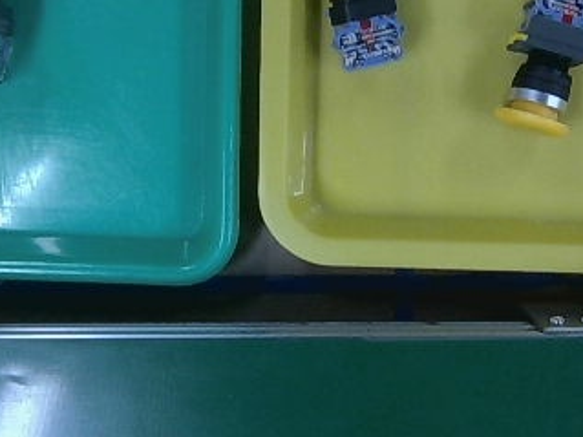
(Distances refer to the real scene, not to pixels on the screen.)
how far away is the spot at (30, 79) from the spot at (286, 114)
13.8cm
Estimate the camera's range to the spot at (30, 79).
45.4cm
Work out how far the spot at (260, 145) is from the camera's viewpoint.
42.2cm
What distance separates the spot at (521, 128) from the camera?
43.9cm
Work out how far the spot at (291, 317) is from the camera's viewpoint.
46.0cm
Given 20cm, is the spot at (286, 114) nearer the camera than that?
No
